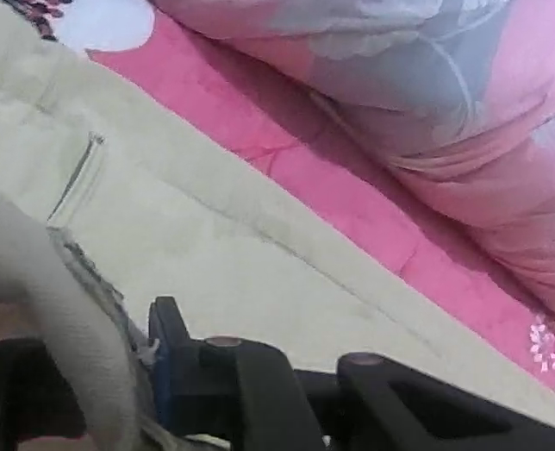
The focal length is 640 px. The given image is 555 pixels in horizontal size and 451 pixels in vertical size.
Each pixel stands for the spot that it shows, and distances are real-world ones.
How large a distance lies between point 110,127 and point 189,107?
0.097 meters

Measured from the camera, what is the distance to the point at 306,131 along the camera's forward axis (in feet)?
1.692

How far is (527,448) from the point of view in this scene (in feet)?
0.245

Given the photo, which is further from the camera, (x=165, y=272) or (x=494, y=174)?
(x=494, y=174)

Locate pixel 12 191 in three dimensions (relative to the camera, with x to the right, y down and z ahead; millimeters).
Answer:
(-128, -16, 297)

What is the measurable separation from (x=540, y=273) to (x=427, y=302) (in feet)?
0.554

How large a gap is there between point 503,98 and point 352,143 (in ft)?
0.481

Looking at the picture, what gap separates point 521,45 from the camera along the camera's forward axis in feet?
1.437

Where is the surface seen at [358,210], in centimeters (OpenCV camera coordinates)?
(6.4, -1.1, 51.3)

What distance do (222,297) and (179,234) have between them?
44mm

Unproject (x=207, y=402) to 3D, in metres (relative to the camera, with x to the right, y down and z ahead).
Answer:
(-0.011, 0.029, 0.105)

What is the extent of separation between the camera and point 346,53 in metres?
0.436

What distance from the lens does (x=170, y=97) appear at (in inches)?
16.82

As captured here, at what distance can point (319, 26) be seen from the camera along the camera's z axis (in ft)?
1.399

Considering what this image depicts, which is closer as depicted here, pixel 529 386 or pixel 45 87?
pixel 45 87

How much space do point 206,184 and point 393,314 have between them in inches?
7.15

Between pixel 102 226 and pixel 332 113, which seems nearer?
pixel 102 226

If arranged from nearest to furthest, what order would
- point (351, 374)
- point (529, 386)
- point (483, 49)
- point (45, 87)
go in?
point (351, 374)
point (45, 87)
point (483, 49)
point (529, 386)

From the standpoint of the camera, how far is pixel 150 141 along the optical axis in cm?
36.7

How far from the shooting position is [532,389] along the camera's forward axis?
584mm

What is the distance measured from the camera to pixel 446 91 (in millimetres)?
442

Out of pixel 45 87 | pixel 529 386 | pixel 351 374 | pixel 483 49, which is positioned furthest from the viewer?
pixel 529 386

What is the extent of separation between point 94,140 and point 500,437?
11.87 inches
